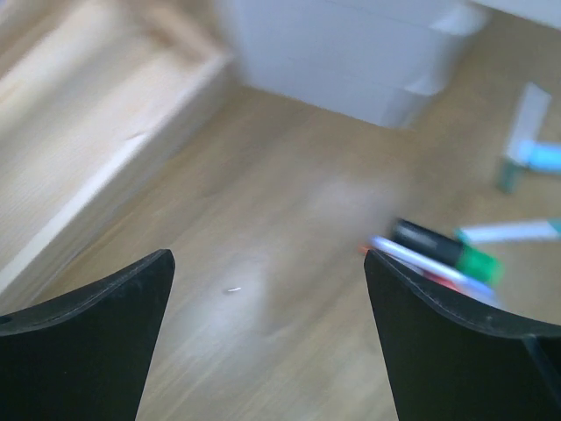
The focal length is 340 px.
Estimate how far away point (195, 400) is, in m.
0.34
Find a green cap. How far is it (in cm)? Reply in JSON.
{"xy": [478, 265], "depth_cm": 32.5}
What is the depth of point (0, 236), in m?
0.37
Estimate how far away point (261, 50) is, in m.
0.32
